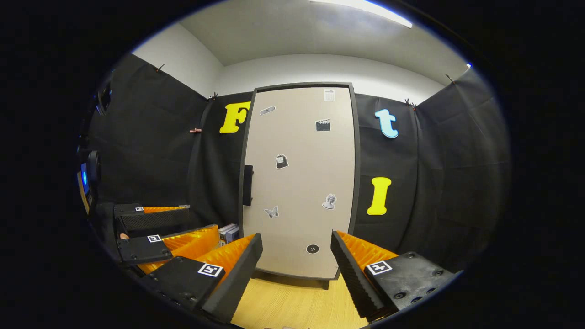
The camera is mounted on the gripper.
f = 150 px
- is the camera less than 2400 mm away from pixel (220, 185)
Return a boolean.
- true
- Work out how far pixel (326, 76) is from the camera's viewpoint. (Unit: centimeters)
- 116 cm
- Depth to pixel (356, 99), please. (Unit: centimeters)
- 104 cm
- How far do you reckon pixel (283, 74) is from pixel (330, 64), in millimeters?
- 534 mm
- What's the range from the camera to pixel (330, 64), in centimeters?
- 117 cm
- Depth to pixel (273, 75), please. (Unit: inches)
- 49 in
